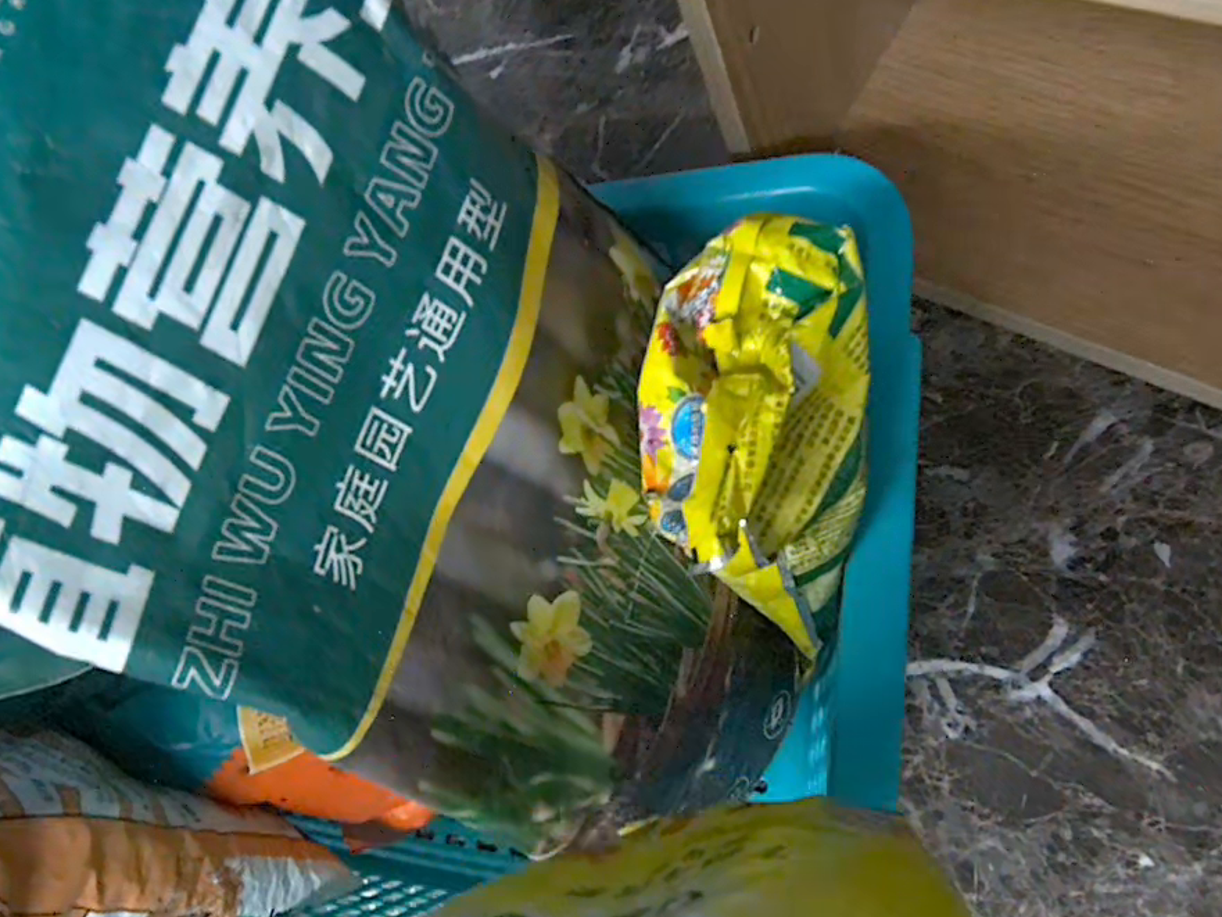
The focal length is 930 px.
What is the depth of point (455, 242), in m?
0.202
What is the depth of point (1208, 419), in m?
0.323
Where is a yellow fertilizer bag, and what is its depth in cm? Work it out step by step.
Position in the image: (752, 382)
Opposite edges: (747, 601), (757, 217)
Span in pixels = sqrt((757 - 747)**2 + (601 - 217)**2) = 384 px
True span ~ 9.3 cm
Distance = focal length * true span / span in pixels = 930 * 9.3 / 384 = 22.5 cm
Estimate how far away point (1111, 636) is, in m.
0.315
